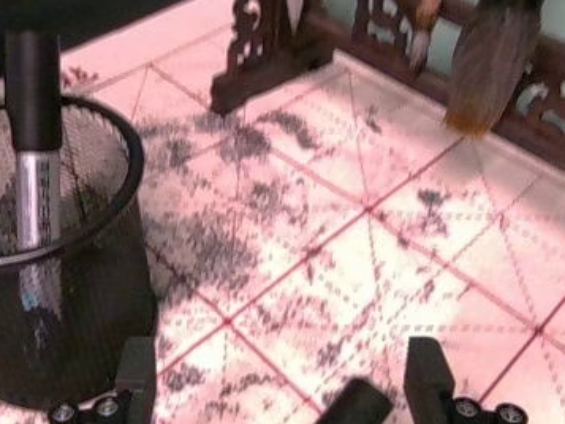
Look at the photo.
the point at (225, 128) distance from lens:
39 cm
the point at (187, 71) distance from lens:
43 cm
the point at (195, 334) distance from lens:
28 cm
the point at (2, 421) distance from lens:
25 cm
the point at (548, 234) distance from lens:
34 cm
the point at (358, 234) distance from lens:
33 cm
